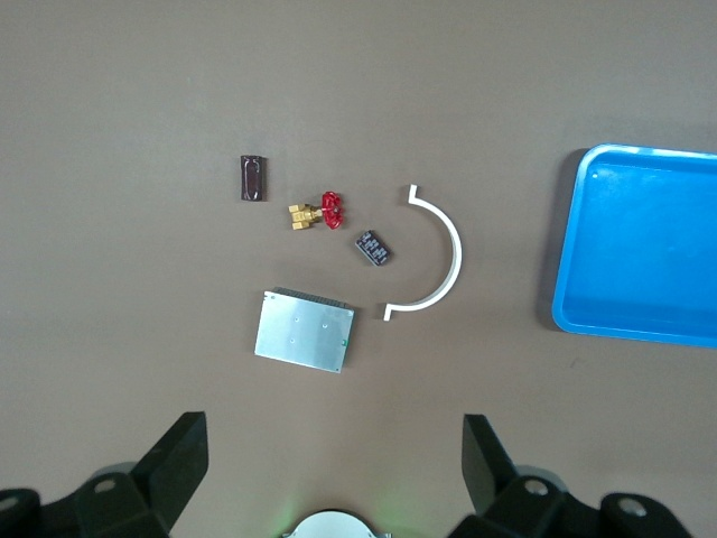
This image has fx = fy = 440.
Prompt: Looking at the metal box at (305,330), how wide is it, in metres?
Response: 0.131 m

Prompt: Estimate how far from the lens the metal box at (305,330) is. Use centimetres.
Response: 62.8 cm

